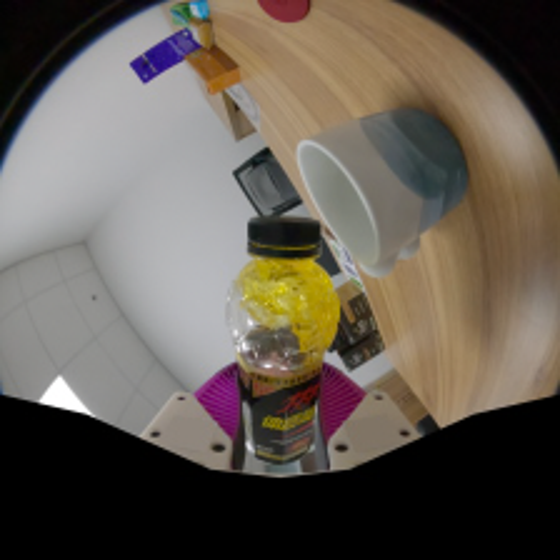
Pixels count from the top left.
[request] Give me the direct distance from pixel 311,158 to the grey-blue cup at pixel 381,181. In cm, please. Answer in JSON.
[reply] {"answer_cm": 6.7}
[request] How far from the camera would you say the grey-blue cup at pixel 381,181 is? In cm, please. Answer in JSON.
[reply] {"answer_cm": 8.4}
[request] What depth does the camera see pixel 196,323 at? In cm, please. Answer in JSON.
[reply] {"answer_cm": 191.0}
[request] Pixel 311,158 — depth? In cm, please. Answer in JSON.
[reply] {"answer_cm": 13.3}
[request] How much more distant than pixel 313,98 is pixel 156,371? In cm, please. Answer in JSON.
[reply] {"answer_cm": 166.8}
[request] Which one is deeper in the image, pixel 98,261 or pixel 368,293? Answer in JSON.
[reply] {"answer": "pixel 98,261"}
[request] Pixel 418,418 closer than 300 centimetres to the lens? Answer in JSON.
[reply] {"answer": true}
